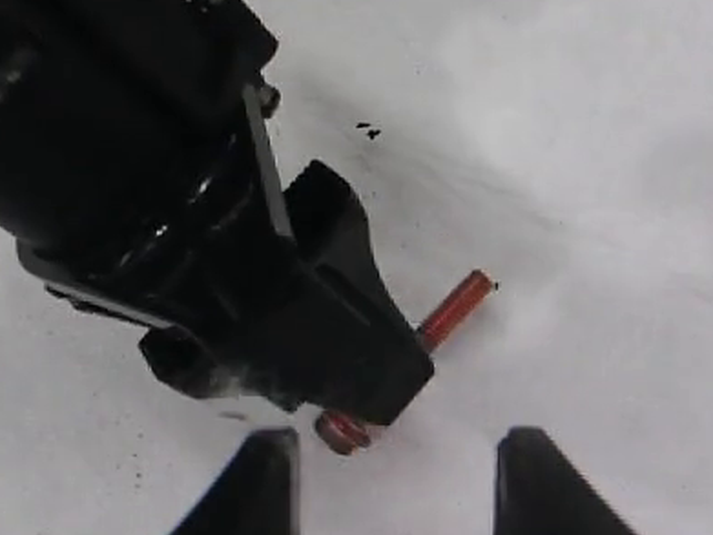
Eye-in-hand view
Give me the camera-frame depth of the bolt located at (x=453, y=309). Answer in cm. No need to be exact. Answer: Roughly 30 cm.
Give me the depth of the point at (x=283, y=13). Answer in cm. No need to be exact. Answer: Roughly 31 cm.
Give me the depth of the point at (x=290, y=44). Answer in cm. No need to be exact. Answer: Roughly 31 cm.
